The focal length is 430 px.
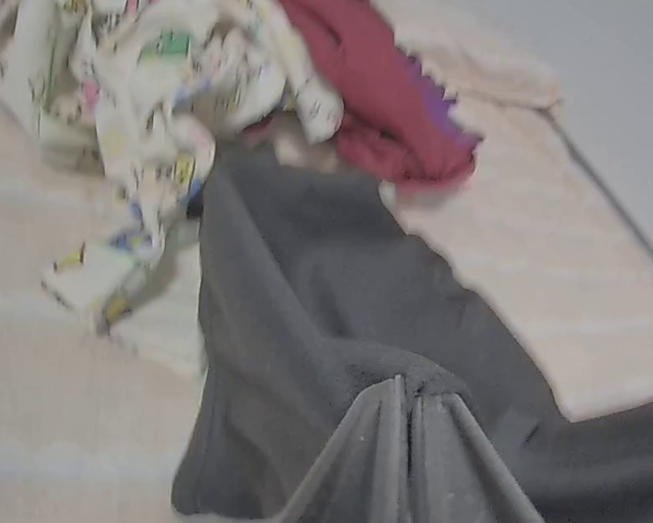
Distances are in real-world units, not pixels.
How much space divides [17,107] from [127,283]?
0.524ft

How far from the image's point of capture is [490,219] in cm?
47.9

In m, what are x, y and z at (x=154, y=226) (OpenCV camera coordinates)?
(-0.098, -0.017, 0.243)

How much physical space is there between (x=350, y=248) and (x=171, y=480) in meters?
0.178

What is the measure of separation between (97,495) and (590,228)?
0.654 meters

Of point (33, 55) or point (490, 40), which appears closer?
point (33, 55)

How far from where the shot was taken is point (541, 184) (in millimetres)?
606

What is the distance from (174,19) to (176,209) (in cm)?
14.6

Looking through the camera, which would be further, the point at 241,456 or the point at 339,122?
the point at 339,122

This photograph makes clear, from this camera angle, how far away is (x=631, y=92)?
0.598 meters

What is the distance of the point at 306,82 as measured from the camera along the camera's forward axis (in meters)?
0.343

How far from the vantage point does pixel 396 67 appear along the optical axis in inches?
13.82

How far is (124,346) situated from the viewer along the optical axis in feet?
0.759

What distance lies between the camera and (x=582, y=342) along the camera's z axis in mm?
398

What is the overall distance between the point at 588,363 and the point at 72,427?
417 mm

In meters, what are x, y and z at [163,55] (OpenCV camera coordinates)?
(-0.112, -0.130, 0.260)

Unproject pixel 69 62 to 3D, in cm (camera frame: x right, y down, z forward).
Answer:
(-18.6, -12.9, 26.4)

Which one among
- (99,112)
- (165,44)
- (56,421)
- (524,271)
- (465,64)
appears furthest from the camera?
(465,64)

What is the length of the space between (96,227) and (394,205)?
0.862 feet

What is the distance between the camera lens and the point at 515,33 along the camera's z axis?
0.856 m

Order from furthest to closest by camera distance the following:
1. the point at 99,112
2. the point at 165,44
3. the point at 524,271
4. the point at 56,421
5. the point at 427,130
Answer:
the point at 524,271 → the point at 427,130 → the point at 165,44 → the point at 99,112 → the point at 56,421

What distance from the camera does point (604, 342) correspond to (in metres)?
0.412
